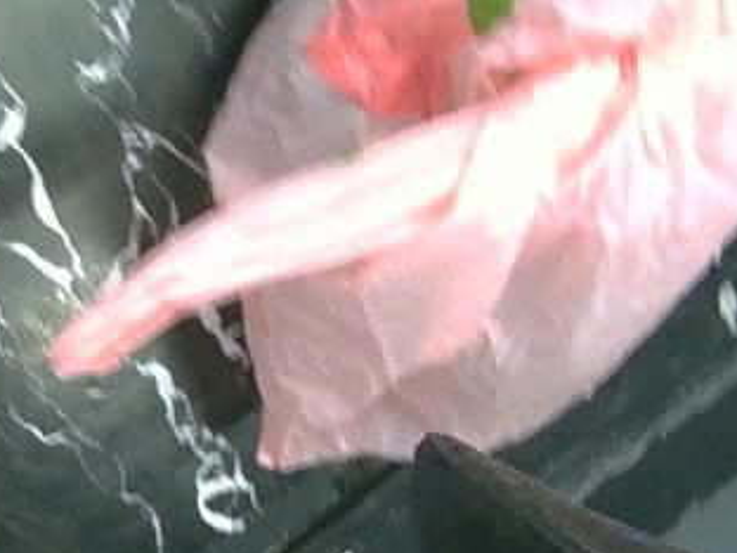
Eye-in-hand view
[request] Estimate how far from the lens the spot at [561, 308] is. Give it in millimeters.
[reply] around 325 mm
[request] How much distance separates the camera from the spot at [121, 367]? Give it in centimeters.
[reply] around 42.0 cm
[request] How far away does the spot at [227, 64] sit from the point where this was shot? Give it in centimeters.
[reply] around 42.9 cm
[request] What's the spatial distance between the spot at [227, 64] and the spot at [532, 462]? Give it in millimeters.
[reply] around 247 mm
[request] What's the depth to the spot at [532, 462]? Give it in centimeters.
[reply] around 53.0 cm
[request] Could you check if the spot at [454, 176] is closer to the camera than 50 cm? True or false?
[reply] true
